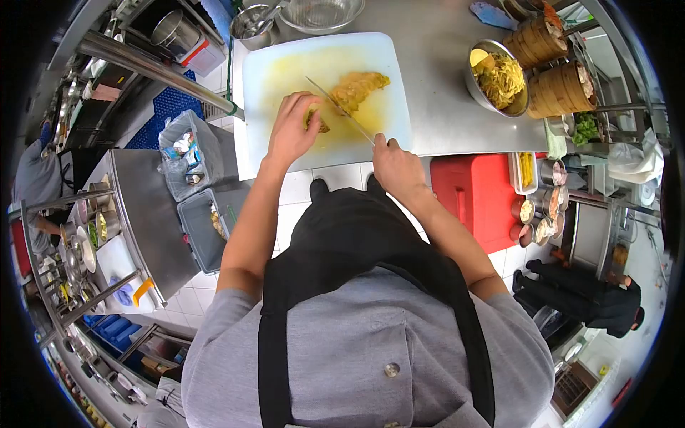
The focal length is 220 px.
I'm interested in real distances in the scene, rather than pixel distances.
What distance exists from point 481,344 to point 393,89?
518 mm

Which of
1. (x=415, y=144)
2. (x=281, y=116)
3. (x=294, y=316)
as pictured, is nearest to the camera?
(x=294, y=316)

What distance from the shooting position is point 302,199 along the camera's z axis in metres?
1.36

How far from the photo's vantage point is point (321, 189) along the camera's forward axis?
1342 mm

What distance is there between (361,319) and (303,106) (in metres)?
0.33

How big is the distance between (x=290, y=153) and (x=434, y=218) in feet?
0.89

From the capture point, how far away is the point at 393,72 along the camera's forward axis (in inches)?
18.07

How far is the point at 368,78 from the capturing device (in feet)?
1.48

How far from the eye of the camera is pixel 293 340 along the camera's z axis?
164mm

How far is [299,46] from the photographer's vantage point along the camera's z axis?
16.82 inches

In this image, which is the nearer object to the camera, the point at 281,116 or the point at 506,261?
the point at 281,116

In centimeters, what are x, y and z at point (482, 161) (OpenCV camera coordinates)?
(60.0, -18.4, 81.4)

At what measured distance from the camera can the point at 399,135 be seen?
0.49 meters

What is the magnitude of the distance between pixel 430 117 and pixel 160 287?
1079mm

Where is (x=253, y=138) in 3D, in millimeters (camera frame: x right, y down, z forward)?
(-220, -155, 475)

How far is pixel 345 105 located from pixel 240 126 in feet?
0.85

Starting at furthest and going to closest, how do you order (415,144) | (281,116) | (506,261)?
(506,261)
(415,144)
(281,116)

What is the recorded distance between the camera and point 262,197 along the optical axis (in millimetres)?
361

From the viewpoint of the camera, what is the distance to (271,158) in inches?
14.58

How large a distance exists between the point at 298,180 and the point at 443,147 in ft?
3.19

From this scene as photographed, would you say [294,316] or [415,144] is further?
[415,144]

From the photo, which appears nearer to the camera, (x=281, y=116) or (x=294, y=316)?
(x=294, y=316)

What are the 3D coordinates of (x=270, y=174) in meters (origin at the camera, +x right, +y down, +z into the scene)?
(-0.133, -0.052, 0.370)
